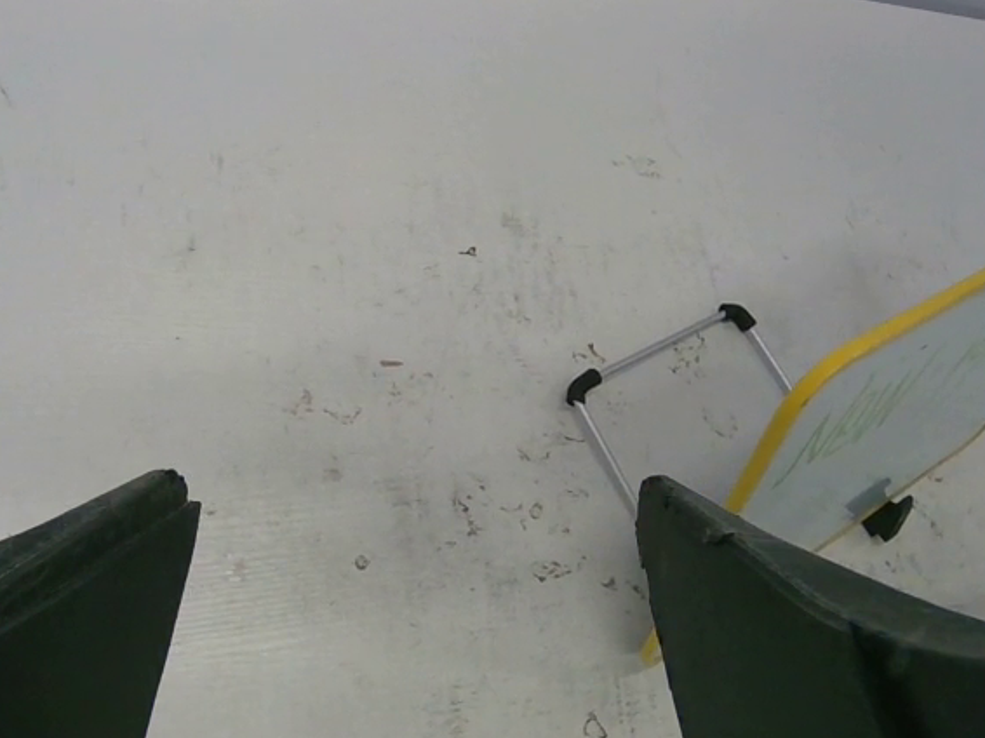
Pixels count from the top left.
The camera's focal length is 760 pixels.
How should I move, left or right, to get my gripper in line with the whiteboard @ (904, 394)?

Relative to the gripper, the whiteboard is on the right.

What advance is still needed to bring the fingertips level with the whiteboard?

The axial distance from the jaws to the whiteboard is 11.0 cm.

